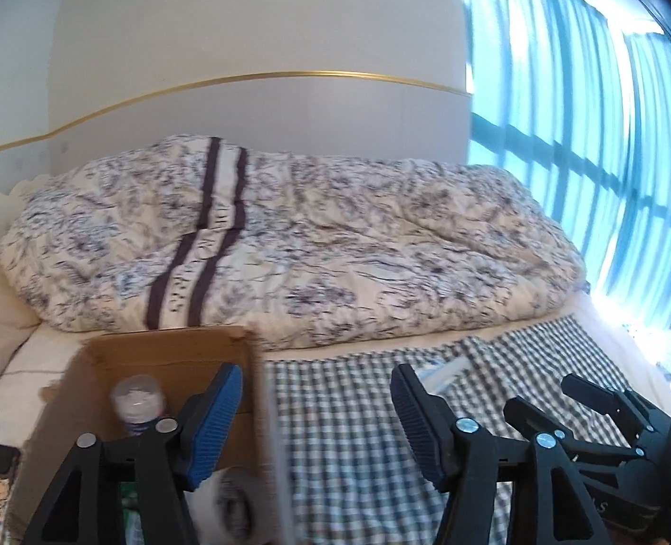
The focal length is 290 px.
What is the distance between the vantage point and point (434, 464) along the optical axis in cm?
6.4

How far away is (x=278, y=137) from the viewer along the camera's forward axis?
1.065 meters

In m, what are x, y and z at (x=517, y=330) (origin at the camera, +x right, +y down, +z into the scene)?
(0.360, 0.107, 0.487)

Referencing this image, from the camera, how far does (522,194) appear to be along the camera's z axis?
757mm

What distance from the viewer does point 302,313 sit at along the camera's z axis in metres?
0.467

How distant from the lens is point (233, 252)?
606 millimetres

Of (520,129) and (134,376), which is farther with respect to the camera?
(520,129)

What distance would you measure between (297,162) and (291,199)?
0.173 metres

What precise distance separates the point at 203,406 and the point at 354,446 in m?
0.296

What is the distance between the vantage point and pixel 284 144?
1.080 metres

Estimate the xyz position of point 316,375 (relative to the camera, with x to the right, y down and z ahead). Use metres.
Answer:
(-0.027, 0.155, 0.422)

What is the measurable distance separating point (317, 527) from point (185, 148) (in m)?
0.855

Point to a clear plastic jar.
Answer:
(139, 403)

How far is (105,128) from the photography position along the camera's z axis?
2.968ft

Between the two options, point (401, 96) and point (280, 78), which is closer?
point (280, 78)

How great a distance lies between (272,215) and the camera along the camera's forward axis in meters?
0.776

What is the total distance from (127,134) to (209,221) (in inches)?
32.54

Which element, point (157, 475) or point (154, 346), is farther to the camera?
point (154, 346)
